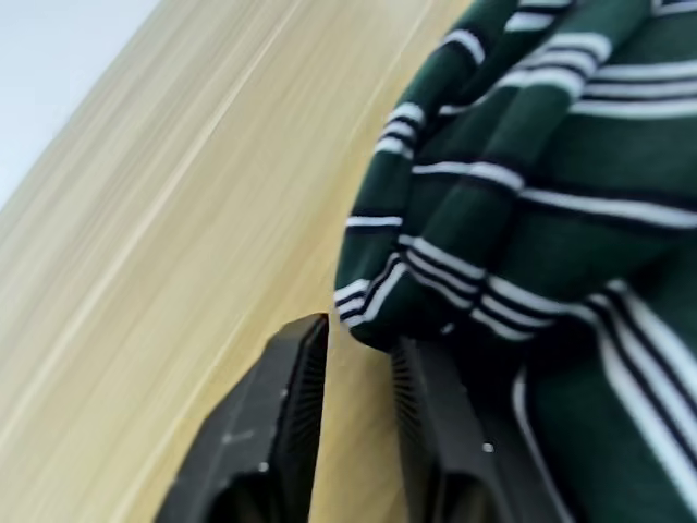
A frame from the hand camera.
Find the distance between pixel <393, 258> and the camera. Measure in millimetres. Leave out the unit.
83
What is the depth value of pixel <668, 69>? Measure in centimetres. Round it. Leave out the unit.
7
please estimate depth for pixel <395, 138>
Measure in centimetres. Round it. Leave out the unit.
9
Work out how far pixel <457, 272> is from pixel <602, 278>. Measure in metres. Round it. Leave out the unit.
0.03
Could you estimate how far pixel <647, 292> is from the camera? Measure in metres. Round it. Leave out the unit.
0.06
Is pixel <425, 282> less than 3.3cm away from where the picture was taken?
No
